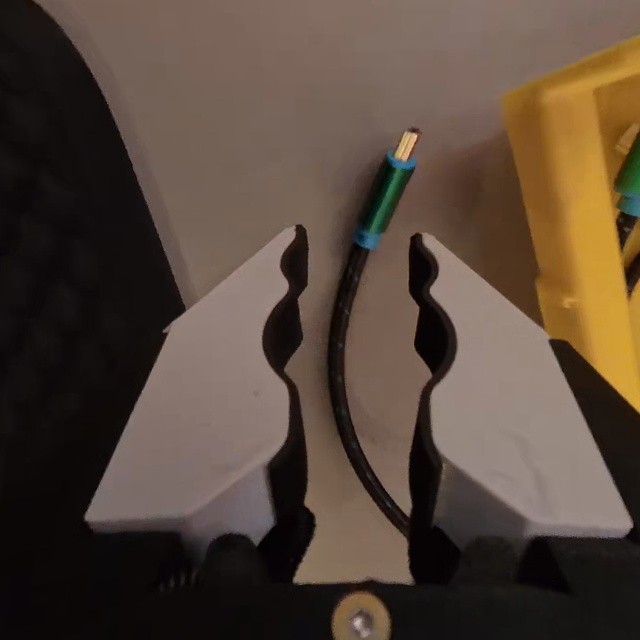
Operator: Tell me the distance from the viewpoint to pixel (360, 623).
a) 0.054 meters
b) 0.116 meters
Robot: a
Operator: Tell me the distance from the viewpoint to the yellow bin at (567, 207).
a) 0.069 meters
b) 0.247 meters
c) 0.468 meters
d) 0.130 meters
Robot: d
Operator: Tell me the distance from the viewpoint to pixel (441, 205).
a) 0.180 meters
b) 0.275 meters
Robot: a
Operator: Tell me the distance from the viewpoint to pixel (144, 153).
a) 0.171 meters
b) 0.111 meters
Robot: a
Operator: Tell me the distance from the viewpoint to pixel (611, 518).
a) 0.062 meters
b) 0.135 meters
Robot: a
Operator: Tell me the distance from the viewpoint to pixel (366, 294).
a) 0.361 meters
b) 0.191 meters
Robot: b
